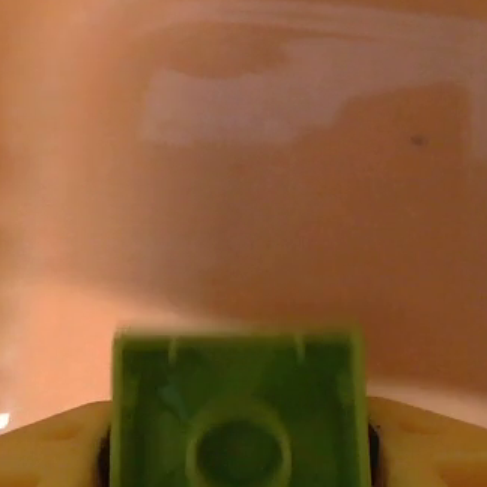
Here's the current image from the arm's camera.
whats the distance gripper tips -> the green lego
1.9 cm

